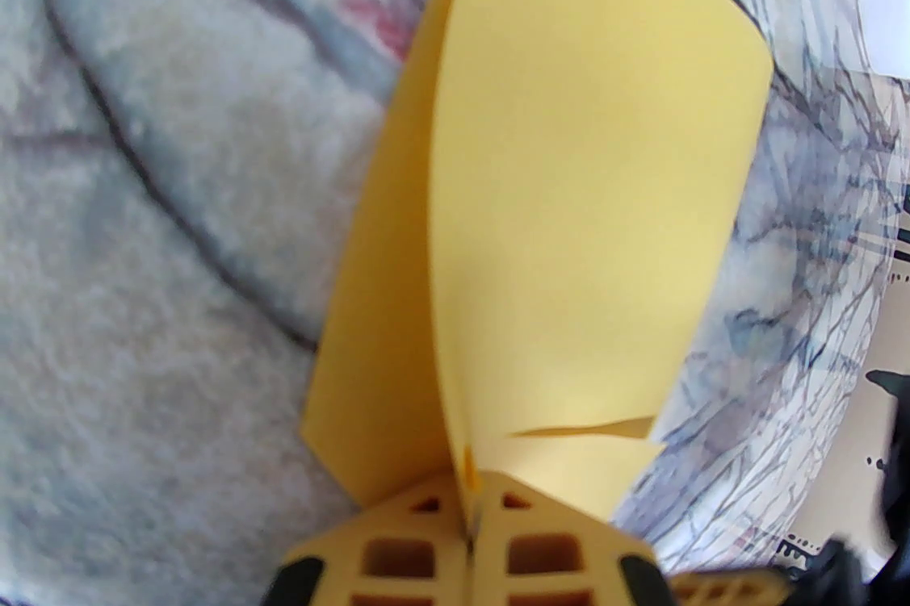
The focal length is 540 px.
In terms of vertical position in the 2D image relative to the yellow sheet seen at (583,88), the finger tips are further down.
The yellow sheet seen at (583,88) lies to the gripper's right.
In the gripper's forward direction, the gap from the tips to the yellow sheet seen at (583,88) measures 3 cm.
